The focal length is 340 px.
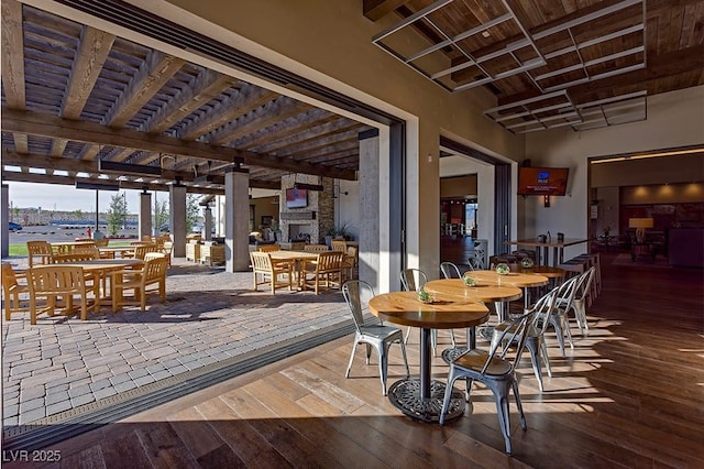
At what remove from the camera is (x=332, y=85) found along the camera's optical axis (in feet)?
11.9

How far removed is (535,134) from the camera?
8297 millimetres

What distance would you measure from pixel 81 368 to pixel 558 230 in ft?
29.4

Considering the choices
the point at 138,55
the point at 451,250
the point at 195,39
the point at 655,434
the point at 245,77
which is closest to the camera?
the point at 655,434

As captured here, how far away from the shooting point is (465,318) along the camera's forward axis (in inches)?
88.1

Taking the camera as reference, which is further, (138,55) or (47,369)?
(138,55)

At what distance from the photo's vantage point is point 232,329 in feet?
13.5

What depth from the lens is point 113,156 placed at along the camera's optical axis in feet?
30.4

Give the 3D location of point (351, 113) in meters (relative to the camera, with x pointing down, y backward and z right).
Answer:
(-1.51, -4.32, -0.01)

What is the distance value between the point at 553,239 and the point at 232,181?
753cm

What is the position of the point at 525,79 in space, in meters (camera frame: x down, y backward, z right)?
(-2.67, -5.94, 2.99)

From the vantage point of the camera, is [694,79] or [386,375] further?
[694,79]

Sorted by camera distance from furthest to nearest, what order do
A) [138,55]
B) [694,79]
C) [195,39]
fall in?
1. [694,79]
2. [138,55]
3. [195,39]

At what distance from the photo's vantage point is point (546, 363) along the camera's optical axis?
2.96 meters

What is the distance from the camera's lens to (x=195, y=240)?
11422mm

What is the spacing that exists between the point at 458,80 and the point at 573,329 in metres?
3.98

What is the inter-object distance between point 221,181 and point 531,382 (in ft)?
37.1

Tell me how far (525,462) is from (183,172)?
39.7 ft

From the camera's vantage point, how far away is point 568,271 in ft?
16.3

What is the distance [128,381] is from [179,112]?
4225 millimetres

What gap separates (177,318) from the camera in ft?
15.2

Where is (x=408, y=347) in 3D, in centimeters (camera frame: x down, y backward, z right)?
(119, -363, 60)

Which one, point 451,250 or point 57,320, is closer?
point 57,320
